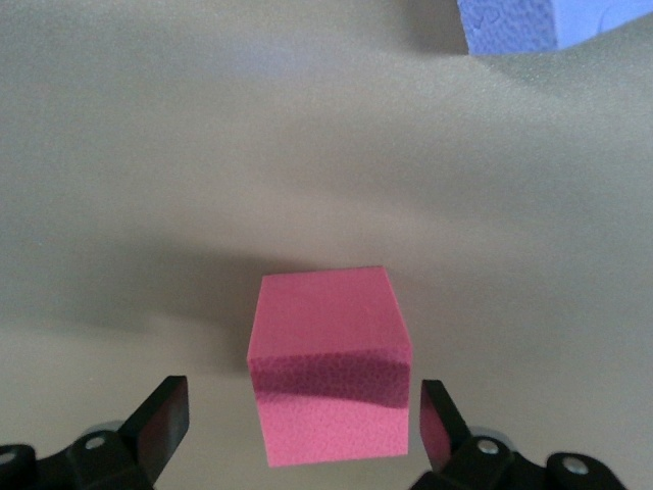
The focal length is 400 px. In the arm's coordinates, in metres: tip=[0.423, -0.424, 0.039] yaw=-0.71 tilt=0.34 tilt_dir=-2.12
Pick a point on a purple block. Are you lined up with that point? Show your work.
Purple block: pixel (550, 26)
Where the gripper would land: (304, 398)
Gap right in the picture ≈ 0.071 m
Gap up in the picture ≈ 0.134 m
Picture right, in the arm's axes = (cos(yaw), sin(yaw)) = (cos(-0.71), sin(-0.71)) = (0.758, -0.652)
Picture up, in the arm's axes = (-sin(yaw), cos(yaw)) = (0.652, 0.758)
Move = gap right × picture right + gap up × picture up = 0.071 × (0.758, -0.652) + 0.134 × (0.652, 0.758) = (0.141, 0.055) m
New position = tip + move = (0.423, -0.424) + (0.141, 0.055) = (0.564, -0.369) m
Distance to move = √(0.141² + 0.055²) = 0.151 m
Lined up (within 0.02 m)? 0.151 ≥ 0.02, so no
